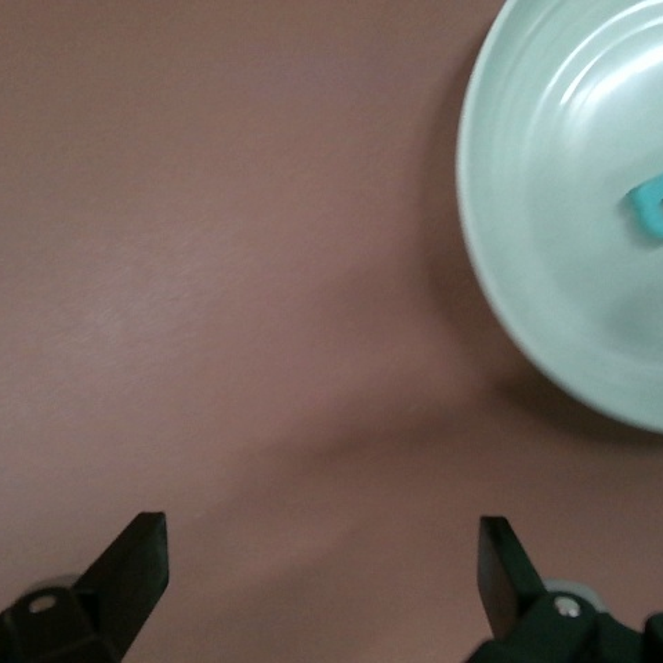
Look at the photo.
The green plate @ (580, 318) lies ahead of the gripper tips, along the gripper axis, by 54 mm.
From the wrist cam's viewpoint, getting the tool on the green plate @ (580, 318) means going up.
